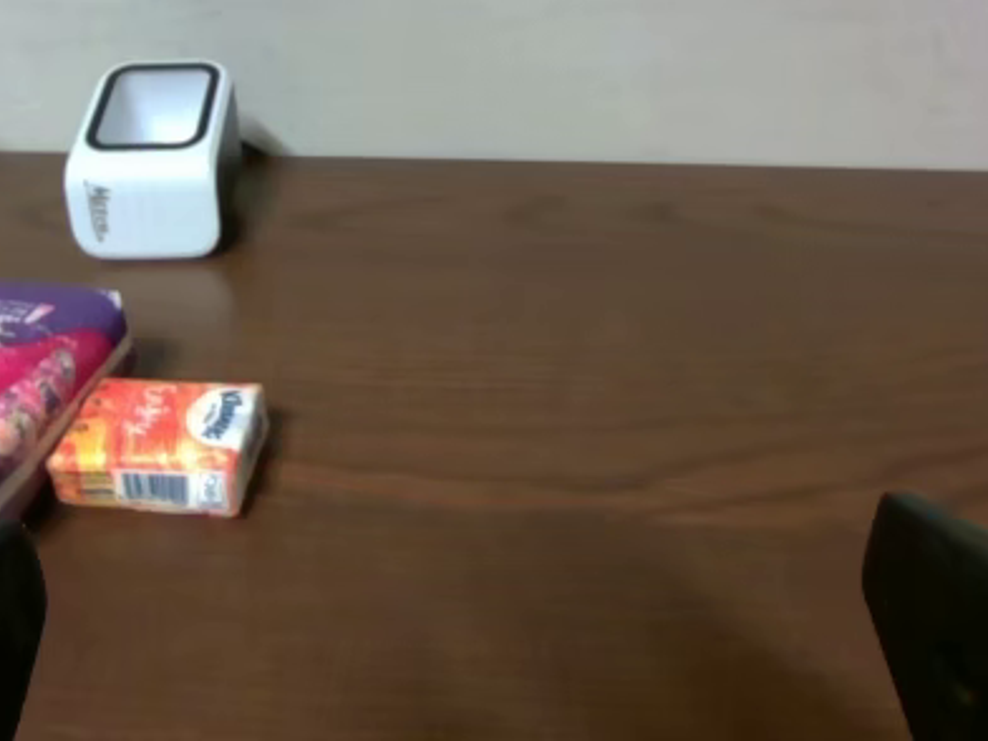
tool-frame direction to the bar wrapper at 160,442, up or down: down
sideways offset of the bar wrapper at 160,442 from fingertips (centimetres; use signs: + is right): -10.5
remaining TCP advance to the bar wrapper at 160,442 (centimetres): 18.1
